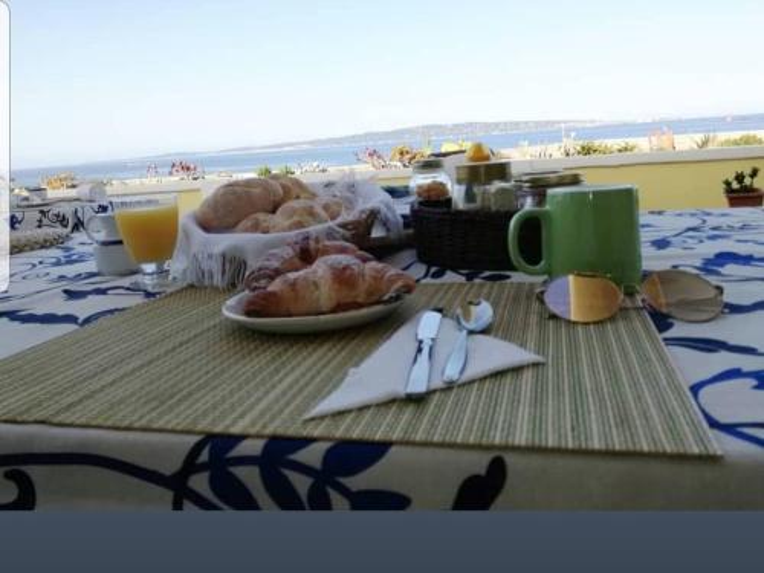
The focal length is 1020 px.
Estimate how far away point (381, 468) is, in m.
0.59
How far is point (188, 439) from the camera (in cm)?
62.5
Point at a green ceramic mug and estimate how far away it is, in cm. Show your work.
Pixel: (585, 234)
Endpoints: (509, 233), (637, 234)
Apparent size = √((637 - 509)² + (234 - 233)²) = 128 px
True size ≈ 11.0 cm
Depth = focal length · true size / apparent size = 1020 · 11.0 / 128 = 87.7 cm
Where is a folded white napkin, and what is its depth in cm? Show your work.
Pixel: (401, 359)
Endpoints: (306, 417), (538, 356)
Apparent size = √((538 - 306)² + (417 - 356)²) = 240 px
True size ≈ 16.4 cm
Depth = focal length · true size / apparent size = 1020 · 16.4 / 240 = 69.7 cm
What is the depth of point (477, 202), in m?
1.14
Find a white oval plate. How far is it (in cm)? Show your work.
Pixel: (307, 321)
Endpoints: (226, 318), (399, 307)
Apparent size = √((399 - 226)² + (318 - 307)²) = 173 px
True size ≈ 13.6 cm
Depth = focal length · true size / apparent size = 1020 · 13.6 / 173 = 80.2 cm
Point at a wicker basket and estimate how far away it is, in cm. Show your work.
Pixel: (471, 239)
Endpoints: (414, 233), (540, 245)
Apparent size = √((540 - 414)² + (245 - 233)²) = 127 px
True size ≈ 13.6 cm
Depth = focal length · true size / apparent size = 1020 · 13.6 / 127 = 109.2 cm
